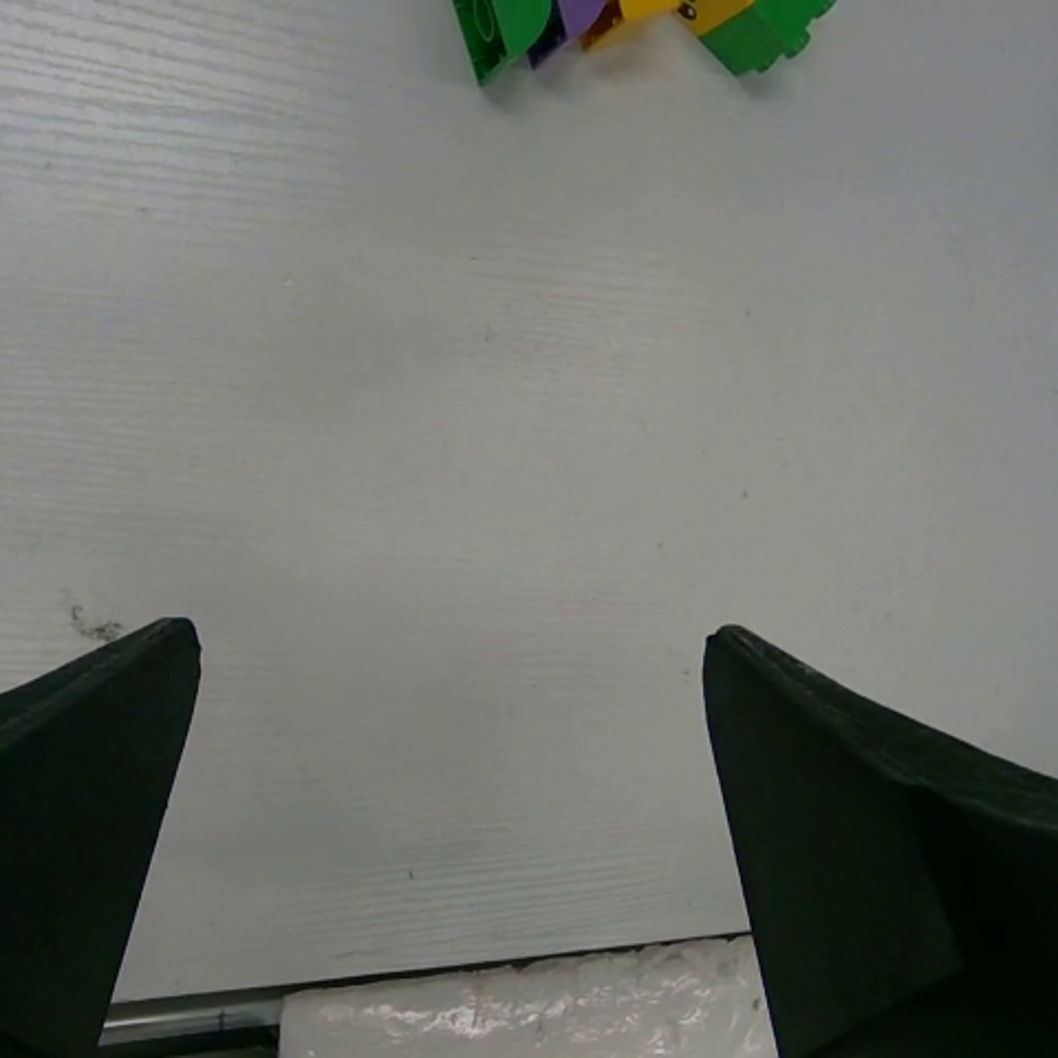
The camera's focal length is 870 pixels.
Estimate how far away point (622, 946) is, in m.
0.36
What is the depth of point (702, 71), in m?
0.29
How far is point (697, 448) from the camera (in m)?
0.32
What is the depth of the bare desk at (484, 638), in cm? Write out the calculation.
True size ≈ 31.6 cm
Edges: (484, 93), (484, 959)
Size in pixels = 959 - 93 = 866 px
Distance from the camera = focal length * true size / size in pixels = 870 * 31.6 / 866 = 31.7 cm
